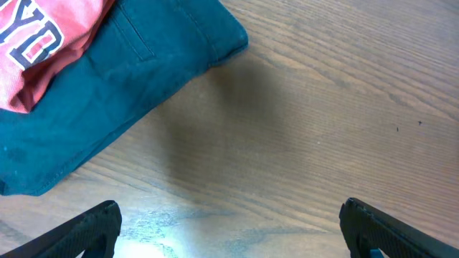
Getting the navy garment at x=165, y=39 to the pink garment at x=48, y=27 means moving it which way on screen, right or left?
Left
Should the gripper be moved down or up in the picture so that it moves toward the pink garment at x=48, y=27?
Up
